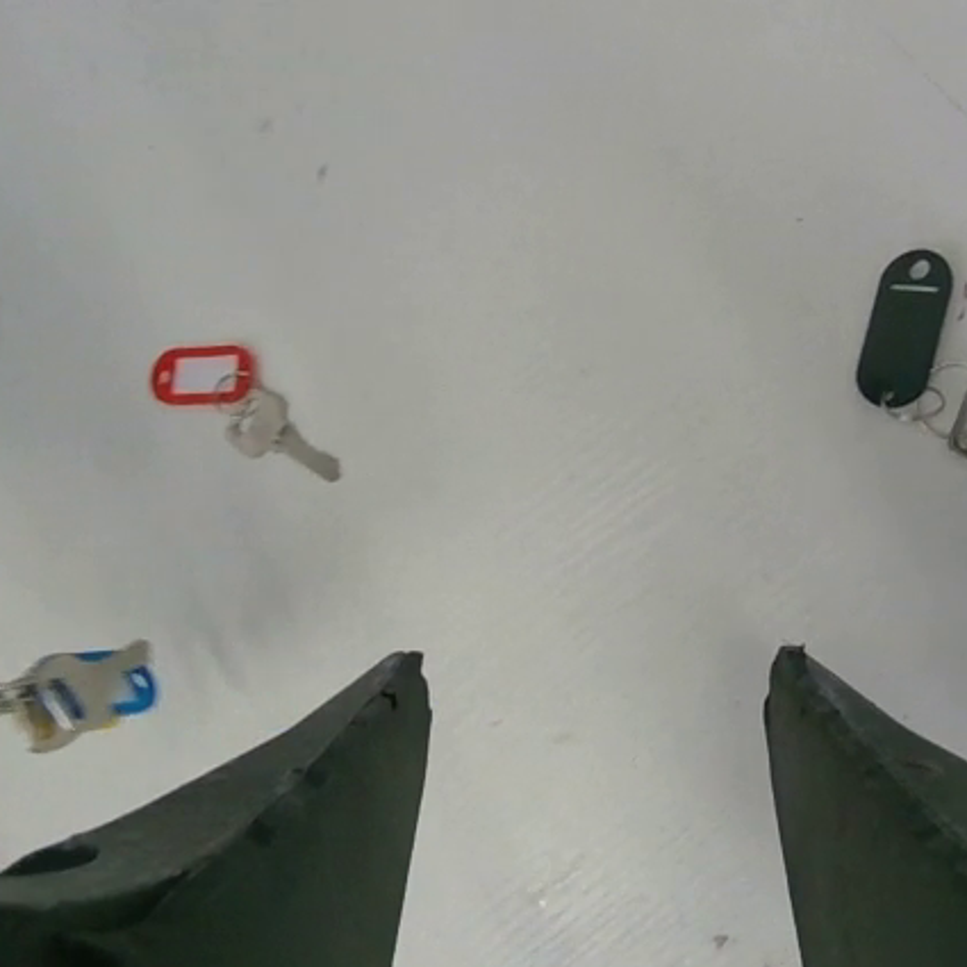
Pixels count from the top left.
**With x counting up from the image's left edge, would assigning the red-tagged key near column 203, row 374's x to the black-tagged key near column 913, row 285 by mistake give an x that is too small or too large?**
too small

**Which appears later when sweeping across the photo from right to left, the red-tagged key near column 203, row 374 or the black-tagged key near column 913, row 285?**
the red-tagged key

